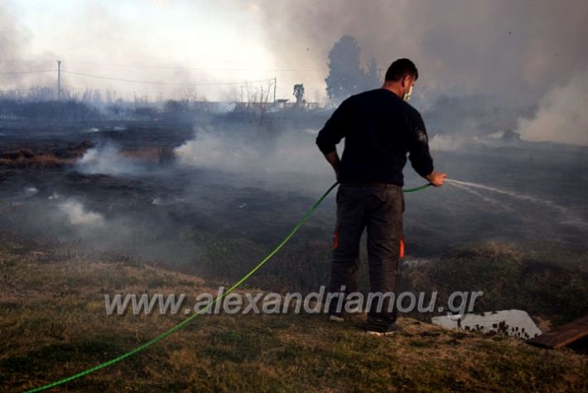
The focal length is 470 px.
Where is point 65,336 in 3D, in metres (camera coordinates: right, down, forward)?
(-1.99, 1.22, 4.09)

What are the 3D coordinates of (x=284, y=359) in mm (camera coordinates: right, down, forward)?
(-77, 1317, 3797)

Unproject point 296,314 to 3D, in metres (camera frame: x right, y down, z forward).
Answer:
(0.02, 1.31, 5.19)

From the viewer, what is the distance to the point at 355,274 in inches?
182

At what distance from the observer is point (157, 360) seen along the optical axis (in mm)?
3701

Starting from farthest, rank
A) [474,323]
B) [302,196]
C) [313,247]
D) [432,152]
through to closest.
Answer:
[432,152] > [302,196] > [313,247] > [474,323]

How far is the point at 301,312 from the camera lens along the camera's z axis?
17.3 feet

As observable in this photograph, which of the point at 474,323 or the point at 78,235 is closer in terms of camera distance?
the point at 474,323

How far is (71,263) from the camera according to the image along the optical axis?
8.26m

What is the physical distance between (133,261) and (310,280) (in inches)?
149

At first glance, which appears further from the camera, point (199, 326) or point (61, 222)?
point (61, 222)

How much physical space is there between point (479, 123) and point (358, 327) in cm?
4188

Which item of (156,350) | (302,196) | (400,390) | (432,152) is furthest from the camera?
(432,152)

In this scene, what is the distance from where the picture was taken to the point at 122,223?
13.8m

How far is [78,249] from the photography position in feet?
32.1

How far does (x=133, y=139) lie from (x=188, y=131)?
821 cm

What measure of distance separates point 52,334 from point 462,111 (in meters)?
47.1

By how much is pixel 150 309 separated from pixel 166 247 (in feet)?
23.4

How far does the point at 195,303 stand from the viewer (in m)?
5.72

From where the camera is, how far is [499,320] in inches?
278

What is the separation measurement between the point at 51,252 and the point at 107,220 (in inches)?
194

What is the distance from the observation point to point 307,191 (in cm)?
1962

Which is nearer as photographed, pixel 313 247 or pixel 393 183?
pixel 393 183
